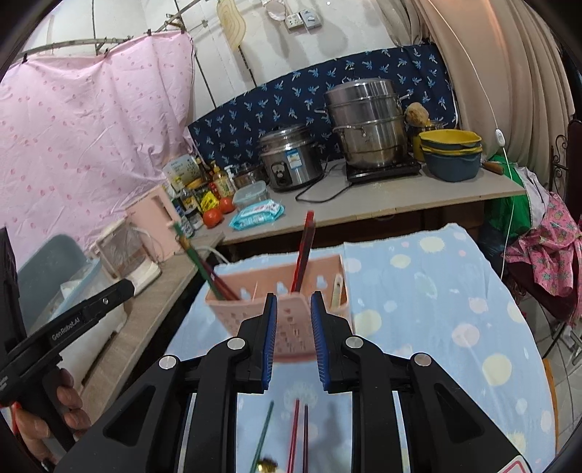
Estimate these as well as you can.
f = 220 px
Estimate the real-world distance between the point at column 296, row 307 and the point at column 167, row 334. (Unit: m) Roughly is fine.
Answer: My estimate is 0.41 metres.
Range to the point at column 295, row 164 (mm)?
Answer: I'd estimate 871 millimetres.
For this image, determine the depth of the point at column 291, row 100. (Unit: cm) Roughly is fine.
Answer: It's roughly 95 centimetres from the lens.
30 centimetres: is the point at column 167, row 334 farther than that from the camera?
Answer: Yes.
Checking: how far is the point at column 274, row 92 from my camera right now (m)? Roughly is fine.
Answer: Around 0.94 metres.
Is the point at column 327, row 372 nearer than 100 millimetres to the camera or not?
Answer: Yes.
